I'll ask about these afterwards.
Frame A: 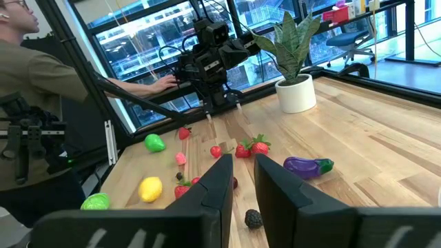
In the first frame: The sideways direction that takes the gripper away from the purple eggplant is left.
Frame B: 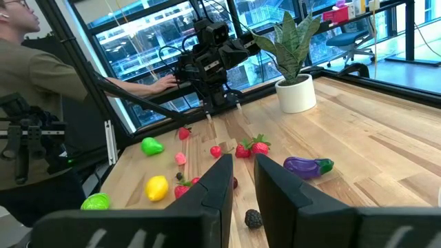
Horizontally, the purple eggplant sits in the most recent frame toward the right.
